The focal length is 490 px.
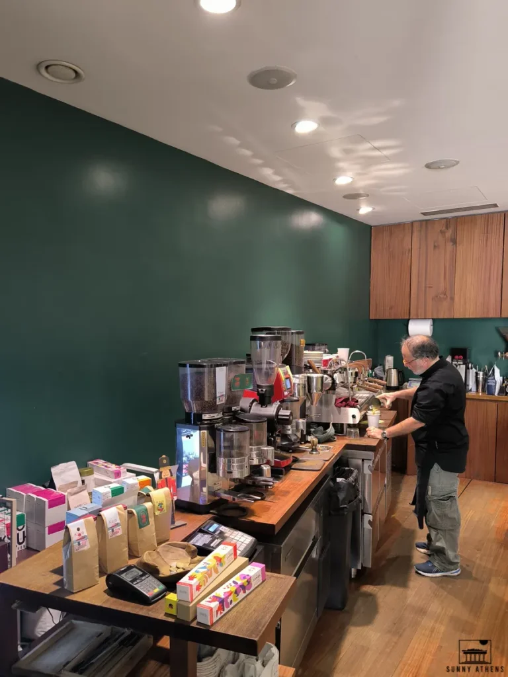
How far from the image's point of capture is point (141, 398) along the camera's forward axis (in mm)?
2623

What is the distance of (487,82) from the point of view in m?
2.06

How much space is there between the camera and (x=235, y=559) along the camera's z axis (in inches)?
55.4

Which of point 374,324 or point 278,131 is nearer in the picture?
point 278,131

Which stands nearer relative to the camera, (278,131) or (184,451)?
(184,451)

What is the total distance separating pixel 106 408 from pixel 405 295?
409 cm

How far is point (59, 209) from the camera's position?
7.09 feet

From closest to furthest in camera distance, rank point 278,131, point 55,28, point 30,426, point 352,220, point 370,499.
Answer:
1. point 55,28
2. point 30,426
3. point 278,131
4. point 370,499
5. point 352,220

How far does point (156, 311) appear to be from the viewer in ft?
8.89

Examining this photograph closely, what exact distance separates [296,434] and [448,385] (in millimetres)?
1071

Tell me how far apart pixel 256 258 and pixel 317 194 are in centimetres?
93

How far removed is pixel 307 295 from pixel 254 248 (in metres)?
0.94

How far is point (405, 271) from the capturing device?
555 centimetres

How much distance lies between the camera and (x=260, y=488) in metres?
2.25

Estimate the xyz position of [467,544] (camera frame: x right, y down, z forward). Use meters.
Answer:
(1.64, 1.58, 3.73)

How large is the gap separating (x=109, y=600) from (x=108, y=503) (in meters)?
0.36

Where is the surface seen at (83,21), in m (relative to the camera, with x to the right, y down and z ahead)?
(-0.57, -1.06, 1.62)

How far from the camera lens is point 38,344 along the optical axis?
81.8 inches

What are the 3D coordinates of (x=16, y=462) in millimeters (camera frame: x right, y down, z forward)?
(-969, 505, 1985)

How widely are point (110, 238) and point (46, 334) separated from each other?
1.94 feet

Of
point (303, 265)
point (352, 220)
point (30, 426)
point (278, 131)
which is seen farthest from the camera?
point (352, 220)

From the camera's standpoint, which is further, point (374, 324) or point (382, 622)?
point (374, 324)

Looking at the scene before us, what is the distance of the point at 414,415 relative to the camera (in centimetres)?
319
